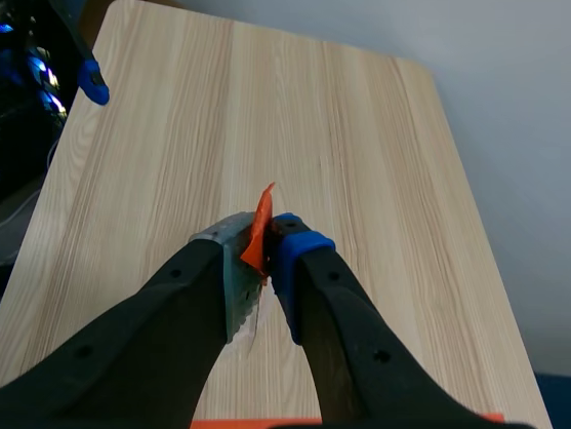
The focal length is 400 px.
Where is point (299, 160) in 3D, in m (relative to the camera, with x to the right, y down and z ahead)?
(0.021, -0.078, 0.583)

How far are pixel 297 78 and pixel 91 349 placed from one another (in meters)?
0.670

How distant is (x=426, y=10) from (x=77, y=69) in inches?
25.23

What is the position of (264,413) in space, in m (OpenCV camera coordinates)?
(-0.020, 0.196, 0.394)

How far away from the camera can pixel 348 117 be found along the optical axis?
2.155 ft

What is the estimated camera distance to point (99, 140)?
0.526 m

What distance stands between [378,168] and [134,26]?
1.503 feet

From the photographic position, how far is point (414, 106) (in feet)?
2.345

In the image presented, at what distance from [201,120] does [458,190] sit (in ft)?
1.340

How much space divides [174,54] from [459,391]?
2.050 ft

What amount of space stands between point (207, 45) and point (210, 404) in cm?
55.3

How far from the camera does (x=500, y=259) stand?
38.91 inches

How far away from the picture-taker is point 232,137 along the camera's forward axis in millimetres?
578

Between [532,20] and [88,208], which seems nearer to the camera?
[88,208]

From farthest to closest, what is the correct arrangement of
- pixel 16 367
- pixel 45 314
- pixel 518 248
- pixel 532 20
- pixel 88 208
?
1. pixel 518 248
2. pixel 532 20
3. pixel 88 208
4. pixel 45 314
5. pixel 16 367

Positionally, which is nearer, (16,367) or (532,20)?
(16,367)

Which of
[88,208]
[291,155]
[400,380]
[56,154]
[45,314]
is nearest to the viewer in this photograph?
[400,380]

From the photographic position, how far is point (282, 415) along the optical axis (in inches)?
15.58

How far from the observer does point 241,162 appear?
1.828ft

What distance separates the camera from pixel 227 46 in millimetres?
688

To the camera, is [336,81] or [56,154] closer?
[56,154]

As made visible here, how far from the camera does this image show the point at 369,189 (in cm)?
58.3

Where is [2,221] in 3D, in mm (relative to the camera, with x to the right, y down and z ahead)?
(-800, 19, 1161)
